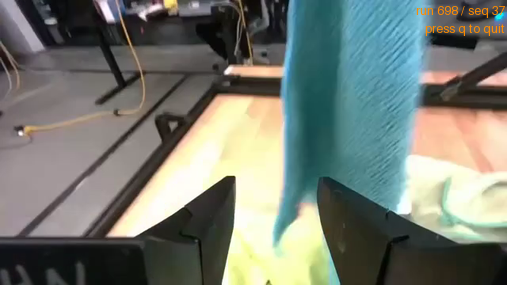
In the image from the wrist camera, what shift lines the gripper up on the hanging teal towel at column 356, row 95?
Just 3.2 centimetres to the right and 3.8 centimetres up.
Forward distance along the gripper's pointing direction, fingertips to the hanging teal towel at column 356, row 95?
Approximately 1.1 centimetres.
